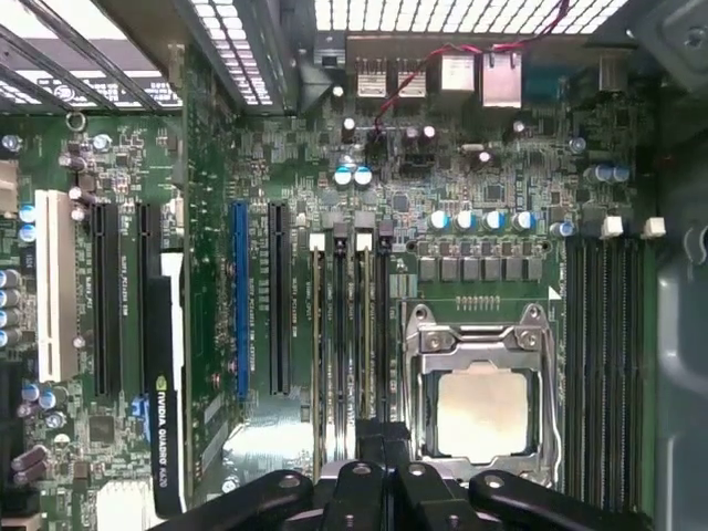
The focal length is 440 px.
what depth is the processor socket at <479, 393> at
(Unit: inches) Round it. 8in, roughly.
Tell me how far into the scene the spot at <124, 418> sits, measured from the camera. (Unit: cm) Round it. Roughly 21cm.
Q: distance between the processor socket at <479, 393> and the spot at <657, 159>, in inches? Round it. ~6in
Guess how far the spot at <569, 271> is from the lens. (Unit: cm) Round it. Estimated at 21cm.
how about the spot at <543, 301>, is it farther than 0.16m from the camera Yes
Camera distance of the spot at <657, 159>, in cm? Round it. It's about 21cm away.
